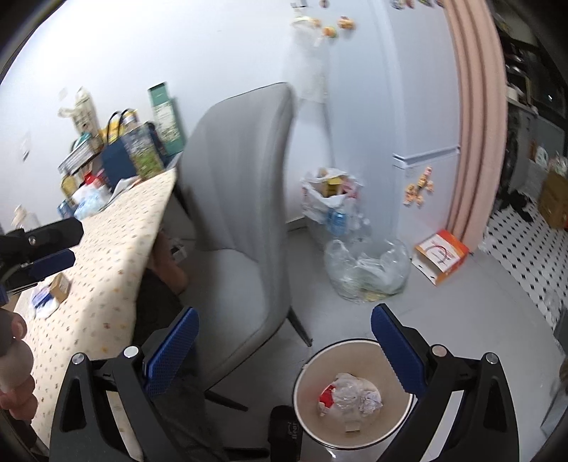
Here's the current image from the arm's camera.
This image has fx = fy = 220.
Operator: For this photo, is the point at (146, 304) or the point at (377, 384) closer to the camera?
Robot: Going with the point at (146, 304).
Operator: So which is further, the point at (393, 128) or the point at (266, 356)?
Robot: The point at (266, 356) is further.
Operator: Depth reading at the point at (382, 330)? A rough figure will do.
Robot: Somewhere near 92 millimeters.
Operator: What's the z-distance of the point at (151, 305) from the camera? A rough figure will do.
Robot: About 354 millimeters from the camera.
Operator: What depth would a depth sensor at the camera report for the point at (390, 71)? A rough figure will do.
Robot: Around 468 millimeters.
